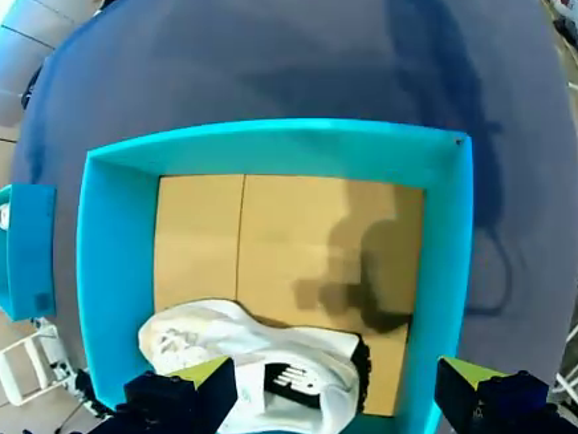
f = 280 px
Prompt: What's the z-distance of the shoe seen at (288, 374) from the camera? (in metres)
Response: 0.267 metres.

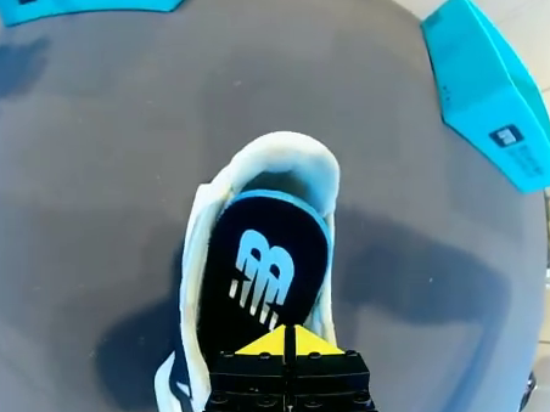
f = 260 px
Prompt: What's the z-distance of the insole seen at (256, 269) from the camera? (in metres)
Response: 0.117 metres.

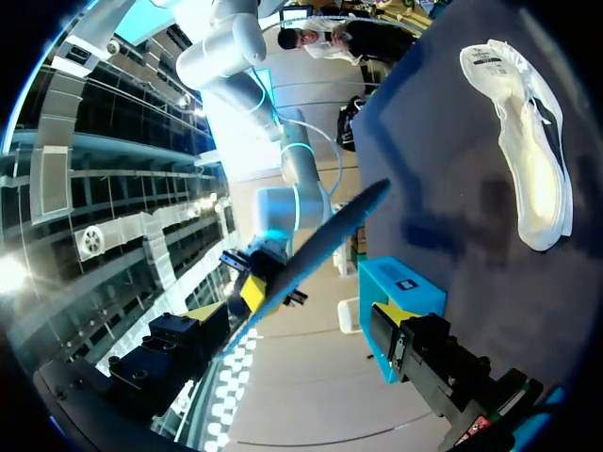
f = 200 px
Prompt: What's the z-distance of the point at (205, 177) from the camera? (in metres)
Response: 6.337 metres.

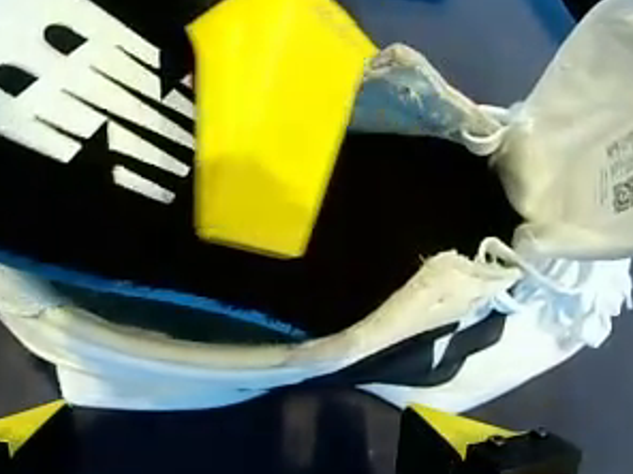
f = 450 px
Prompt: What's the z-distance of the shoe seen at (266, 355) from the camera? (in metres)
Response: 0.101 metres.

